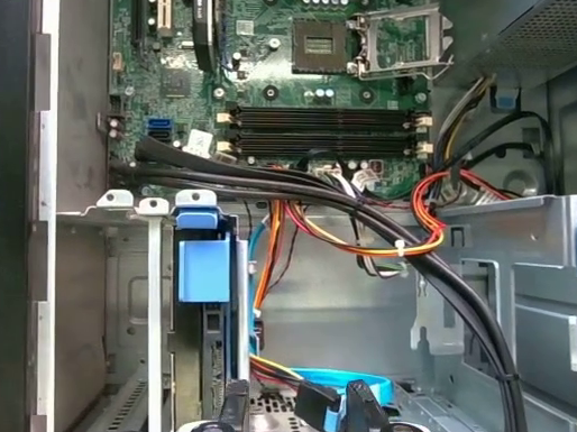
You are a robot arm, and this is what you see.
is the disk @ 202,274 closer than 20 inches to the camera
(yes/no)
Answer:
Yes.
does the spot at 203,262 sit closer to the lens than the spot at 256,141 does
(yes/no)
Answer:
Yes.
Does the spot at 51,342 lie farther from the camera than the spot at 236,297? (yes/no)
Answer:
No.
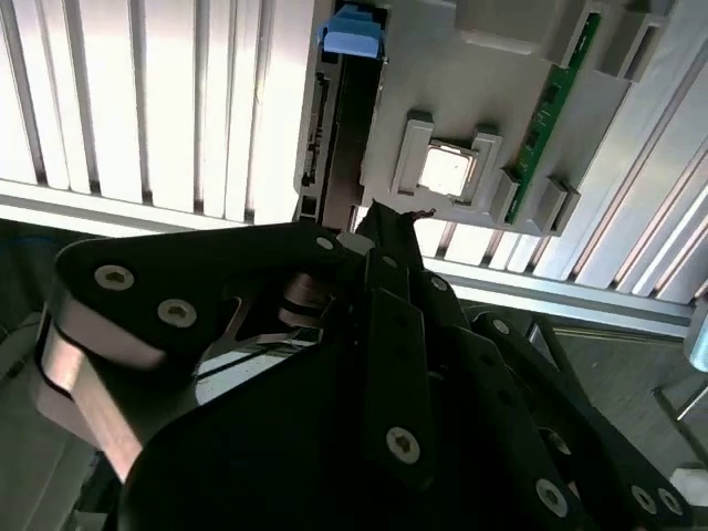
is the green memory stick @ 553,105 closer than 14 inches to the camera
(yes/no)
Answer:
Yes.
does the spot at 387,319 sit closer to the lens than the processor @ 448,170 does
(yes/no)
Answer:
Yes.
Does the spot at 345,189 lie farther from the camera than the spot at 455,222? (yes/no)
Answer:
No.
